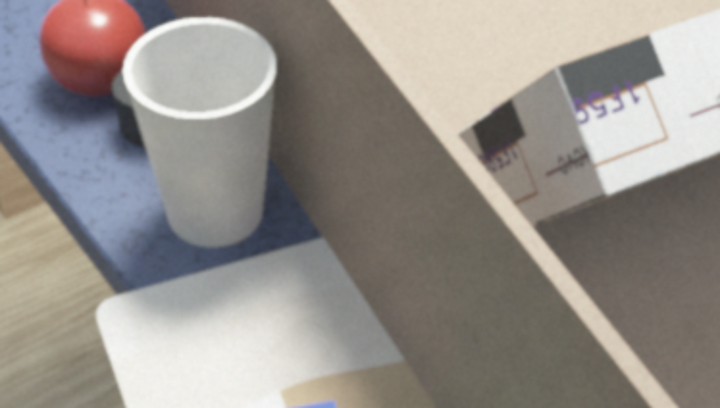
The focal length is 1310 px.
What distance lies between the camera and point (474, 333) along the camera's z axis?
1.860 feet

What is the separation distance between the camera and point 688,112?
582mm

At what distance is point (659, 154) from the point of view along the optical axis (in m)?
0.574

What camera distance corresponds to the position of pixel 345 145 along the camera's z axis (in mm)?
638

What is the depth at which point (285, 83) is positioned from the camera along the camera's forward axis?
2.268ft

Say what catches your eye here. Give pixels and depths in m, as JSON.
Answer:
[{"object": "cup", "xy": [214, 145], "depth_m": 0.649}, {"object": "box", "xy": [709, 85], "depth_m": 0.588}]
